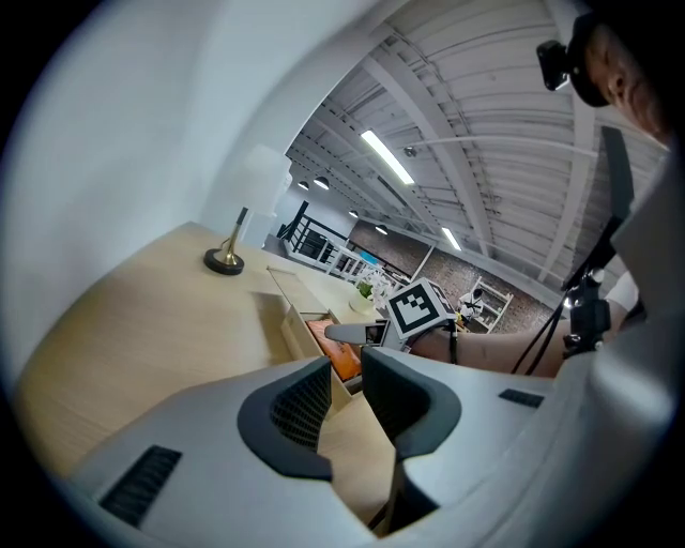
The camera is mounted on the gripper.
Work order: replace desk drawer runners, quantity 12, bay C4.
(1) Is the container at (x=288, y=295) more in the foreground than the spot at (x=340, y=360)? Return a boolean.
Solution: False
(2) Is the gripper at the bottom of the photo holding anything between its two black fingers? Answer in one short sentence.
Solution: No, there is nothing held between its black fingers.
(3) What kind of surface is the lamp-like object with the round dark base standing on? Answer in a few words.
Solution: A light wooden tabletop
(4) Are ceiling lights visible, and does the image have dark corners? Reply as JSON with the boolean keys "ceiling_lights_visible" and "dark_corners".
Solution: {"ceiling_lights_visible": true, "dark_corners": true}
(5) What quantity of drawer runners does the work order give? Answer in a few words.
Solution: 12 drawer runners
